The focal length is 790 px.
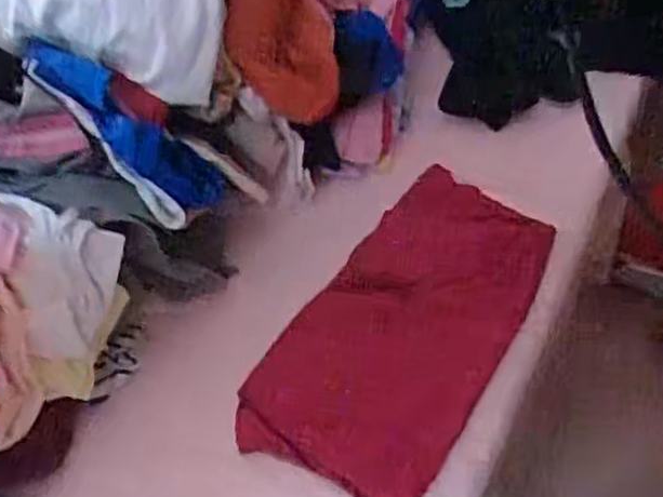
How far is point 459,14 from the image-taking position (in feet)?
3.457

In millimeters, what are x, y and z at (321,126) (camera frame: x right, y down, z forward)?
(-11, -138, 898)

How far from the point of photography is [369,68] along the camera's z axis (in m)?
0.951

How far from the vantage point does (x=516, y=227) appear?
34.65 inches

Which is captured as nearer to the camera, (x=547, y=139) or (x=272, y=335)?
(x=272, y=335)

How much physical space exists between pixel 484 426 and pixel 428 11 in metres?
0.557

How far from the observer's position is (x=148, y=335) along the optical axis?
2.607 ft

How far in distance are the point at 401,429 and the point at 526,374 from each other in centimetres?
14.0

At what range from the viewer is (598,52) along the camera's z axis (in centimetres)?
106.9

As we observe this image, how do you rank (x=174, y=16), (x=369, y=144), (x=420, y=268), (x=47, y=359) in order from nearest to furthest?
(x=47, y=359)
(x=174, y=16)
(x=420, y=268)
(x=369, y=144)

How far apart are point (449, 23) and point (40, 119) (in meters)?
0.570

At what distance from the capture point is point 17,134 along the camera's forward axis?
686 mm

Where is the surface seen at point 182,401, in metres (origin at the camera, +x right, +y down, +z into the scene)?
(-0.151, 0.155, 0.793)

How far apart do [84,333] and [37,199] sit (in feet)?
0.434

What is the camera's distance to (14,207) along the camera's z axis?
27.82 inches

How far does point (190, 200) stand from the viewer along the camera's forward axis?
0.784 metres

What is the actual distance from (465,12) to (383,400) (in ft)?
1.800

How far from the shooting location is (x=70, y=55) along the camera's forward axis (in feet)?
2.573

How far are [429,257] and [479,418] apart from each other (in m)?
0.179

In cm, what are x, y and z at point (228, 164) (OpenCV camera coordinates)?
(-10.5, -8.6, 80.8)

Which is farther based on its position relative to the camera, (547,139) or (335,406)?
(547,139)

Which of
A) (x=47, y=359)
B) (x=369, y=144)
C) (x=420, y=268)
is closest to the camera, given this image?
(x=47, y=359)
